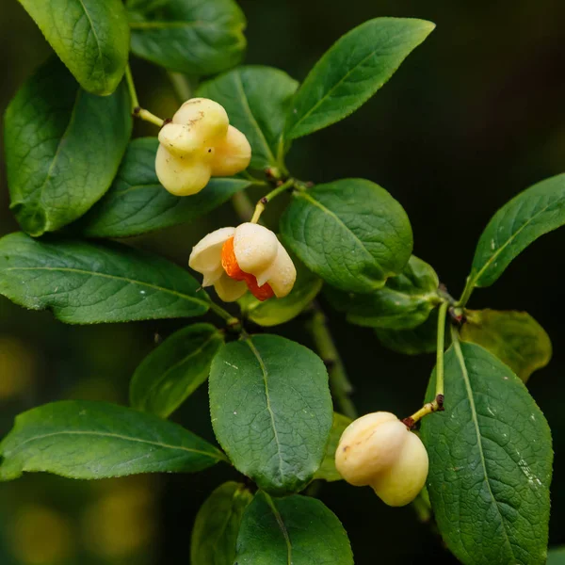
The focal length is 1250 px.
The span of the green stem at (439, 373) from edge to edge is 1 millimetre.
The distance from the green leaf at (61, 147) to the green stem at (439, 373) is 67 millimetres.
Physically, the green stem at (439, 373) is about 18 millimetres in length.
